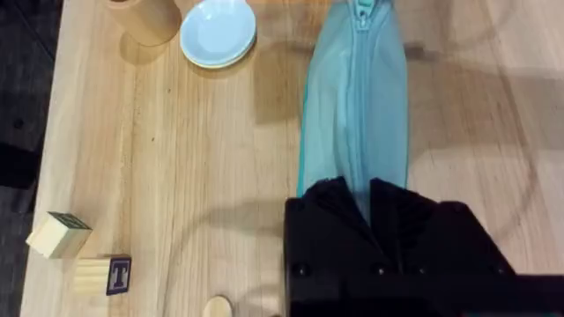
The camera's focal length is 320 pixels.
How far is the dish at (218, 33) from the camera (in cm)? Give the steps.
Real span: about 7.9 cm
Edge pixels: (180, 34), (256, 34)
Span in pixels = 256 - 180 = 76 px
Distance = focal length * real span / span in pixels = 320 * 7.9 / 76 = 33.3 cm
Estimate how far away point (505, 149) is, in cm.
26.4
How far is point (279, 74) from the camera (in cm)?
31.3
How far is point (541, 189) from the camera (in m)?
0.252
